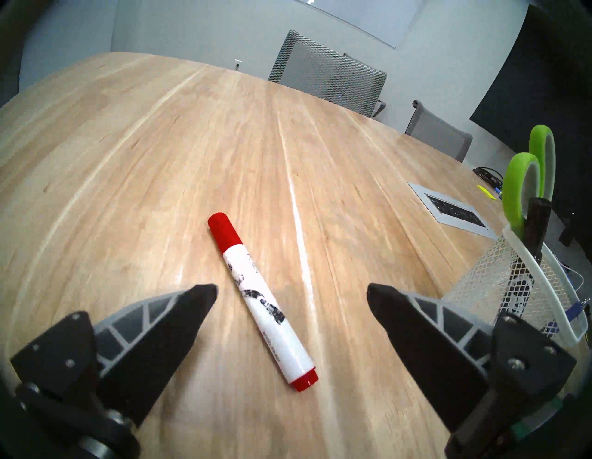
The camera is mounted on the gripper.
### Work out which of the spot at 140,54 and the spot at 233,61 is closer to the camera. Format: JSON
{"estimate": "spot at 140,54"}

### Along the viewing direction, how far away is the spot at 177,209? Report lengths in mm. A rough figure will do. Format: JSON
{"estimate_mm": 187}

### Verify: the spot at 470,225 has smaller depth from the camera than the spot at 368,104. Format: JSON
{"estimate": true}

